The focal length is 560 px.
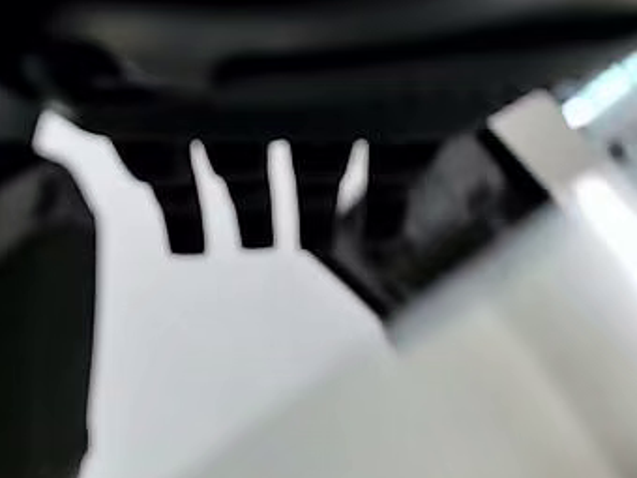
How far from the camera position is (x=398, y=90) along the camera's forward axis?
0.062 metres

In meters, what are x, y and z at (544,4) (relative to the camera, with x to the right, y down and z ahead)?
(0.020, -0.021, 0.053)

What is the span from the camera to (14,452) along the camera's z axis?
0.062 meters

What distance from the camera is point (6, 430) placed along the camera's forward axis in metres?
0.060

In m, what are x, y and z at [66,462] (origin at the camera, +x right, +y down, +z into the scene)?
(-0.033, 0.029, 0.072)

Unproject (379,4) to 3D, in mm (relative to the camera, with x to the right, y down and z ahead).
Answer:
(5, -20, 50)

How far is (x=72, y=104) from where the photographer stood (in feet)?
0.199

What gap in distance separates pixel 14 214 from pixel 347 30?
0.037 m

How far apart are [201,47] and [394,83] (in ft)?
0.066

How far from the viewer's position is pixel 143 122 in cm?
6.5

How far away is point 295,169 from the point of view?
0.398 feet

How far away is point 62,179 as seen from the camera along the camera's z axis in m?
0.062

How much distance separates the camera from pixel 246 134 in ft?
0.228

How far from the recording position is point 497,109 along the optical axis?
0.068 metres

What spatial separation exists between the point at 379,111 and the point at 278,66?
0.049 feet

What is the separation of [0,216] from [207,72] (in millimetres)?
24
